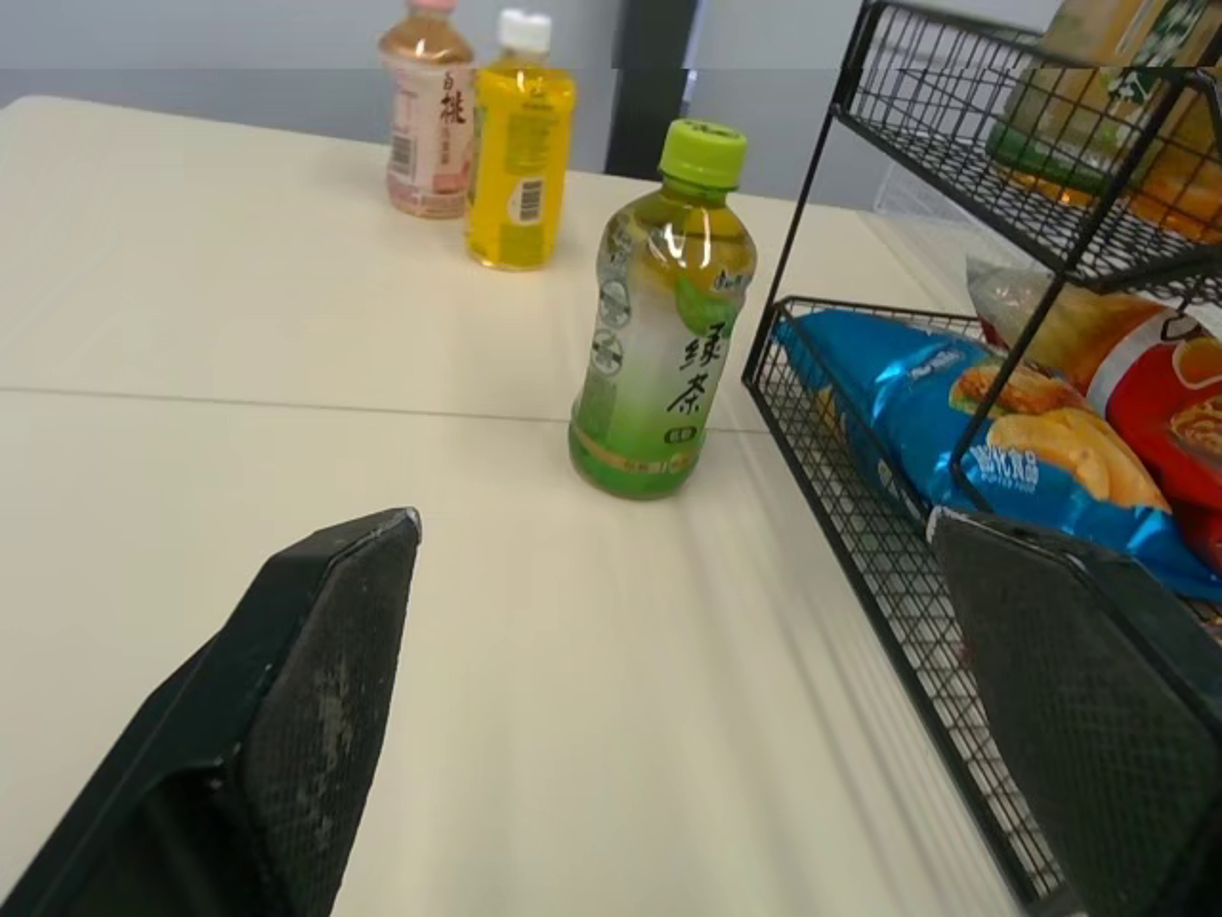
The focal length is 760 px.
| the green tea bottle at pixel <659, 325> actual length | 15.3 centimeters |
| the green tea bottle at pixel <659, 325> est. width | 5.6 centimeters |
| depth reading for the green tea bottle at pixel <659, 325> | 28.6 centimeters |
